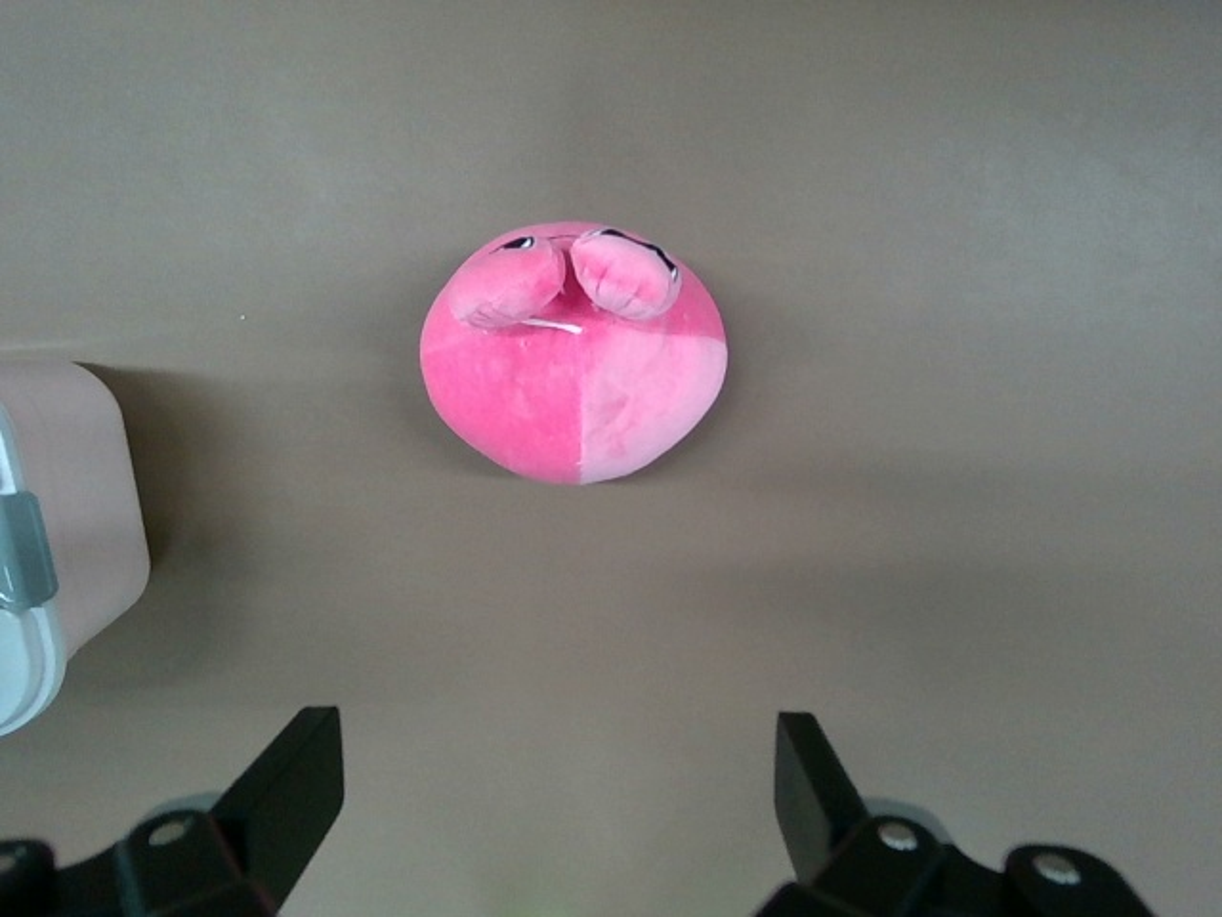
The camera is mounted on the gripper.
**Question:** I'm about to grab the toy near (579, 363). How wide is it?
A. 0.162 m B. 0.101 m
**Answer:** A

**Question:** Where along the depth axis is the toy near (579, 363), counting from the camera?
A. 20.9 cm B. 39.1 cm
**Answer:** B

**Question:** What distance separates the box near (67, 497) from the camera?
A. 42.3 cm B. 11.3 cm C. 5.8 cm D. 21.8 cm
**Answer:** A

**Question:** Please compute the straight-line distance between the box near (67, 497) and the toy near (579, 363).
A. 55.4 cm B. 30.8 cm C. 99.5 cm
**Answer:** B

